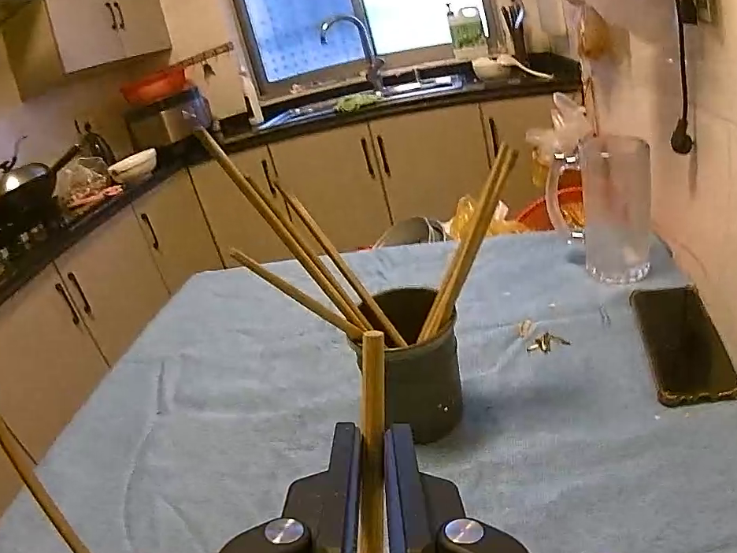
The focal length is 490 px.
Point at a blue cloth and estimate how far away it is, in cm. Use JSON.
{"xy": [190, 444], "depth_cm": 42.4}
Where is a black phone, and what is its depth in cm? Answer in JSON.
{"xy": [693, 370], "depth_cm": 34.3}
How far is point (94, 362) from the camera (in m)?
1.217
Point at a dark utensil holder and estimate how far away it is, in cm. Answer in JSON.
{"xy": [421, 373], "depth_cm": 33.5}
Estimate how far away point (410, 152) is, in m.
1.517
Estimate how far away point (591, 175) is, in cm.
45.0
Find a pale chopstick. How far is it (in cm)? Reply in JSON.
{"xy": [364, 295], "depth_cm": 37.3}
